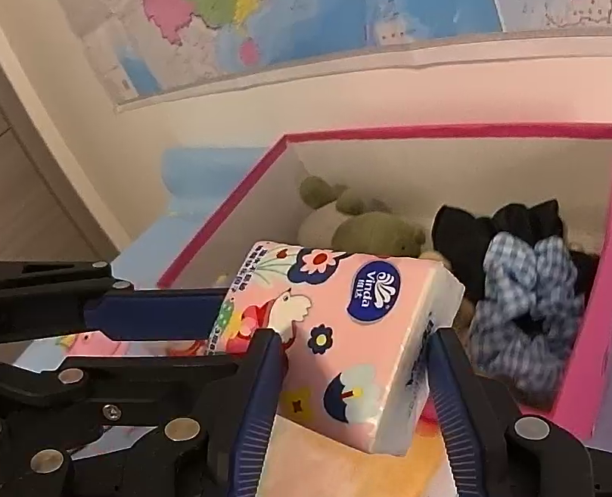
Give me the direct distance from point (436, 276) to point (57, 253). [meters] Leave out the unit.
1.609

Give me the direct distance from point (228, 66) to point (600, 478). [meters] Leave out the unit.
0.514

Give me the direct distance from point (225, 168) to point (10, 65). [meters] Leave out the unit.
1.186

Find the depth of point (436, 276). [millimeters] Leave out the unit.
117

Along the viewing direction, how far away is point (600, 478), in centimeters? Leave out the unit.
6.3

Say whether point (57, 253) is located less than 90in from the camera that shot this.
Yes

